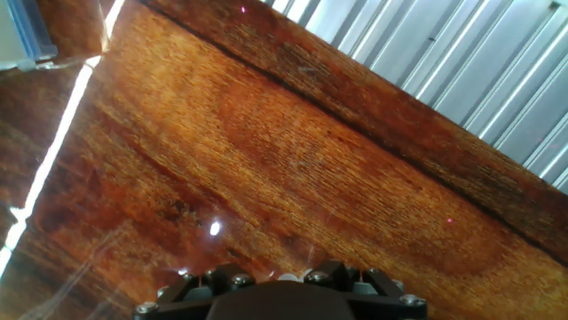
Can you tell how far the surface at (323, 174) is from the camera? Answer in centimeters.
45.6 cm.
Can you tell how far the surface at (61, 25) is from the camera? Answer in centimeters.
44.0 cm.
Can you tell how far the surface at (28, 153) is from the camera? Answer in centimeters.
48.8 cm.
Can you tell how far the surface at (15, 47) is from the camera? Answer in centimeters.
39.5 cm.
